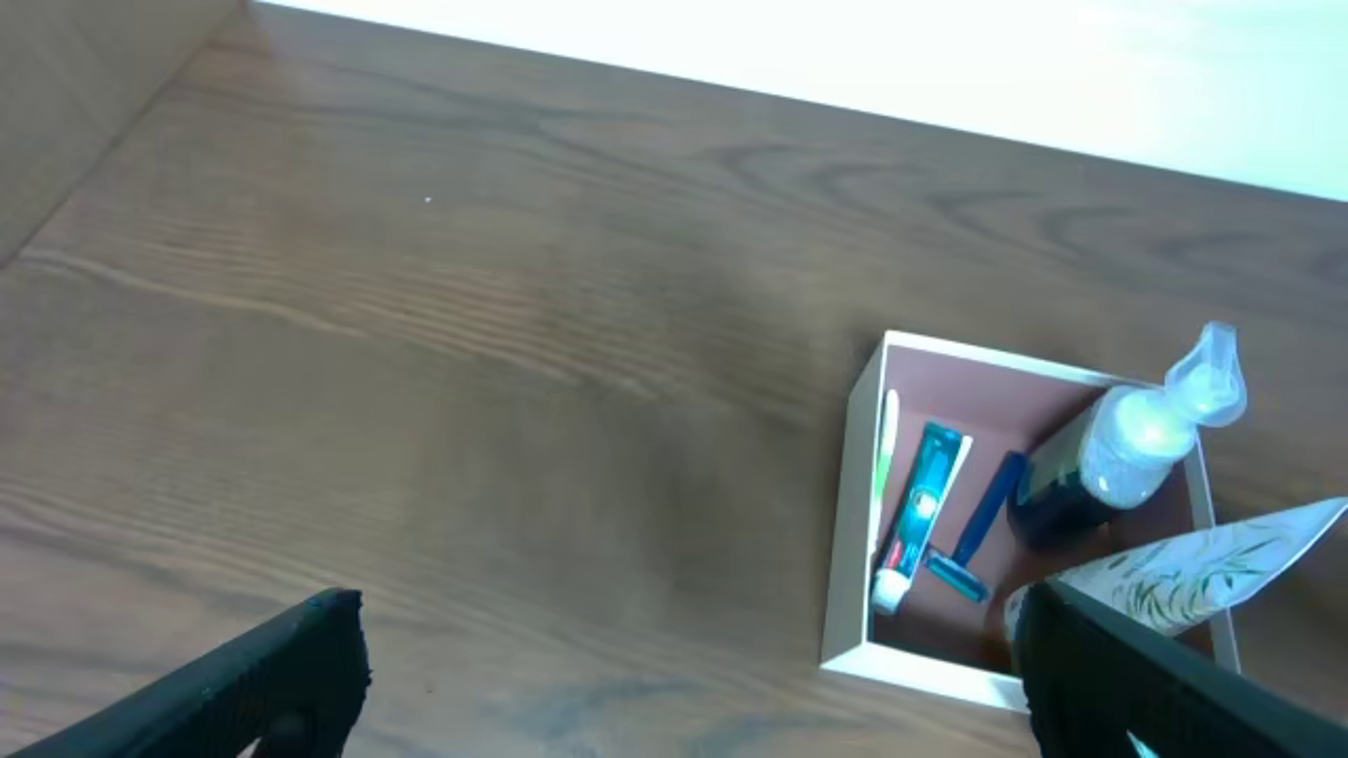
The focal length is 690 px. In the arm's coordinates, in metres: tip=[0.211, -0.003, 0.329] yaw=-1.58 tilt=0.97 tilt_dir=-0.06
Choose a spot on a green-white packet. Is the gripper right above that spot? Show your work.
Green-white packet: pixel (1191, 575)
Going straight down, the gripper lands at: (629, 730)
Gap right in the image ~ 0.247 m
Gap up in the image ~ 0.059 m
Image right, in the arm's axes = (cos(yaw), sin(yaw)) = (cos(-1.58), sin(-1.58)) = (-0.009, -1.000)
Image up, in the arm's axes = (-sin(yaw), cos(yaw)) = (1.000, -0.009)
Move = gap right * image right + gap up * image up = 0.247 * (-0.009, -1.000) + 0.059 * (1.000, -0.009) = (0.057, -0.248) m
New position = tip + move = (0.211, -0.003) + (0.057, -0.248) = (0.268, -0.251) m
Distance to move = sqrt(0.057**2 + (-0.248)**2) = 0.254 m
Lined up (within 0.02 m)? 0.254 >= 0.02, so no
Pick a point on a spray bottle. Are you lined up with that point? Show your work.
Spray bottle: pixel (1102, 464)
Going straight down, the gripper lands at: (629, 730)
Gap right in the image ~ 0.251 m
Gap up in the image ~ 0.129 m
Image right, in the arm's axes = (cos(yaw), sin(yaw)) = (cos(-1.58), sin(-1.58)) = (-0.009, -1.000)
Image up, in the arm's axes = (-sin(yaw), cos(yaw)) = (1.000, -0.009)
Move = gap right * image right + gap up * image up = 0.251 * (-0.009, -1.000) + 0.129 * (1.000, -0.009) = (0.127, -0.252) m
New position = tip + move = (0.211, -0.003) + (0.127, -0.252) = (0.338, -0.255) m
Distance to move = sqrt(0.127**2 + (-0.252)**2) = 0.282 m
Lined up (within 0.02 m)? 0.282 >= 0.02, so no
